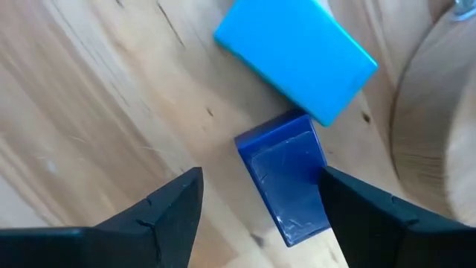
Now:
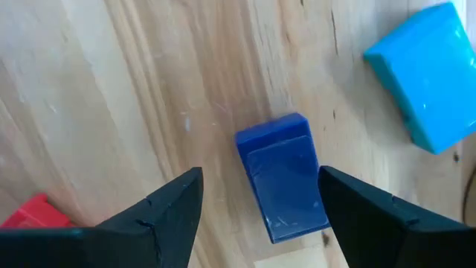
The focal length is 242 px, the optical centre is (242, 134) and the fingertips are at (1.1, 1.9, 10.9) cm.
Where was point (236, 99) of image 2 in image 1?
[93, 126]
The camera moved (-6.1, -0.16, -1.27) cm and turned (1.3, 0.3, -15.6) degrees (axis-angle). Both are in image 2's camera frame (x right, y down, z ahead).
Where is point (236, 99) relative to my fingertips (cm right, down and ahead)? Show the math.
Match in image 1: (93, 126)
Lens distortion: small
Without the rotation = (93, 126) rotated by (-1.3, -0.3, 15.6) degrees = (99, 91)
Parallax in x = 99 - 236 = -137 px
Pixels from centre = 99 - 242 = -143 px
Depth = (focal length × move right - pixels from centre × move ahead) / parallax = (242 × (-6.1) - (-143) × (-1.27)) / (-137) = (-1476.2 - 181.61) / (-137) = -1657.81 / (-137) = 12.1 cm
Right of the camera = (x - centre x) × depth / focal length = (236 - 242) × 12.1 / 242 = -0.3 cm
Down from the camera = (y - centre y) × depth / focal length = (99 - 134) × 12.1 / 242 = -1.8 cm
Offset = (right, down, depth) - fingertips = (-0.3, -1.8, 12.1) - (1.1, 1.9, 10.9) = (-1.4, -3.7, 1.2) cm
Would the fingertips close on that exact spot? no
